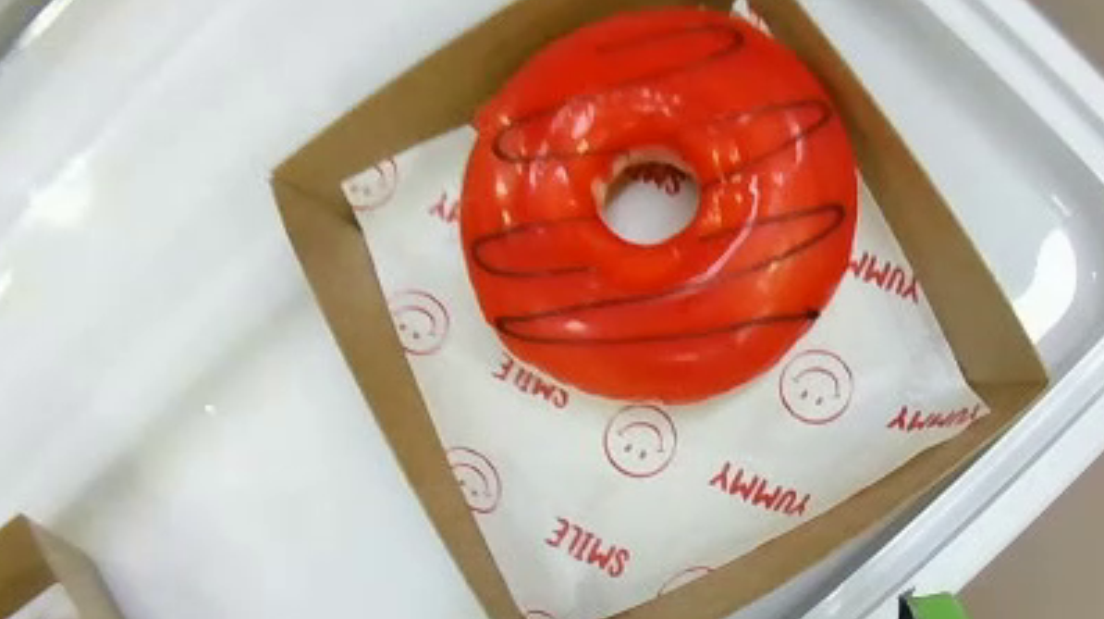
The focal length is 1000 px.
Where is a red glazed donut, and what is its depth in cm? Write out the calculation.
Position in the image: (680, 317)
Edges: (461, 205), (855, 205)
Apparent size = 855 - 461 = 394 px
Physical size ≈ 8.8 cm
Distance from the camera = focal length × physical size / apparent size = 1000 × 8.8 / 394 = 22.3 cm
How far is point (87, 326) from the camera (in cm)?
27.4
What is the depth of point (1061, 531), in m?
0.226
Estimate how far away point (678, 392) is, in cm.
22.0
